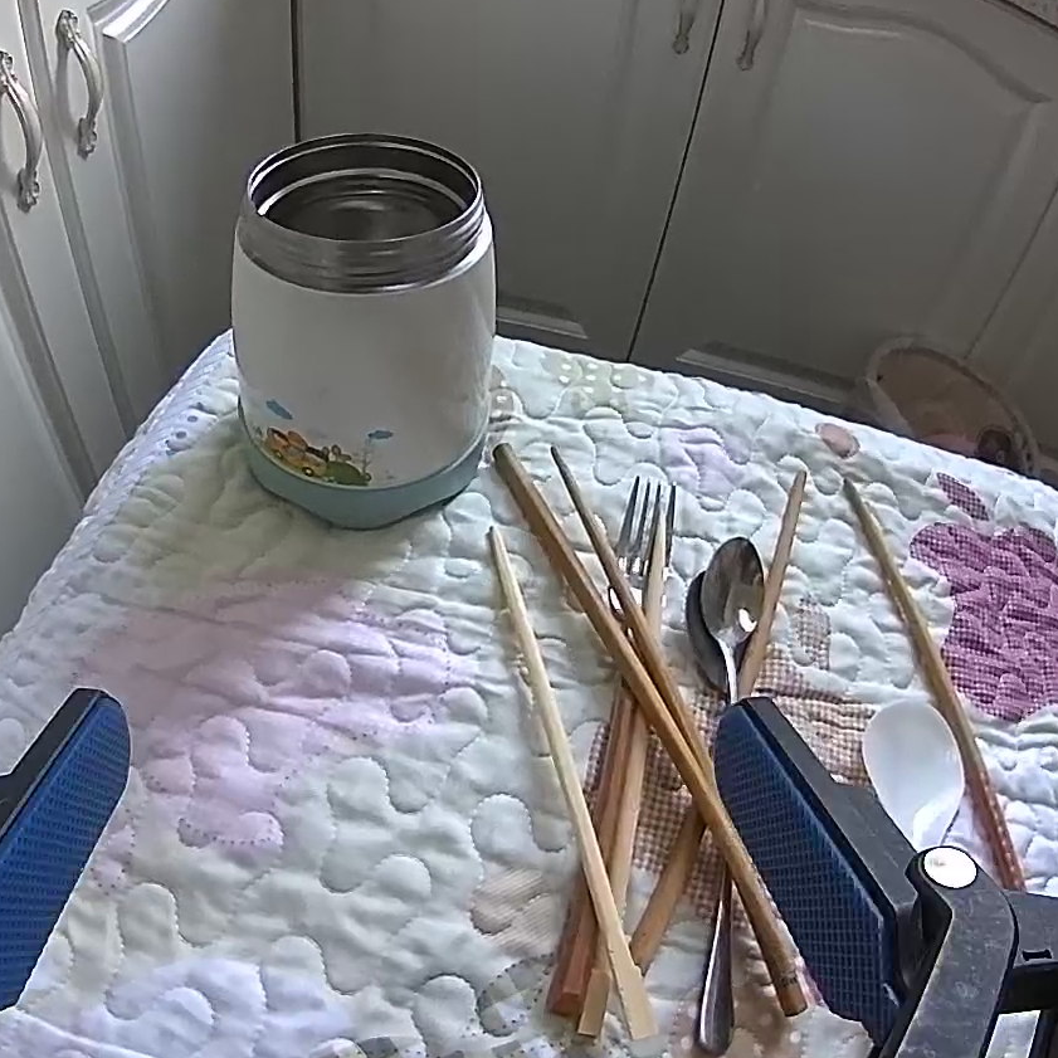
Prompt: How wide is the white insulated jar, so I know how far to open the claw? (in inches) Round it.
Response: Approximately 4 inches.

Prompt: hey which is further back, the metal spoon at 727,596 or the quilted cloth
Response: The metal spoon is farther.

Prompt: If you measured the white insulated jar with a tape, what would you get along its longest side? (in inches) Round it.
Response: It's 6 inches long.

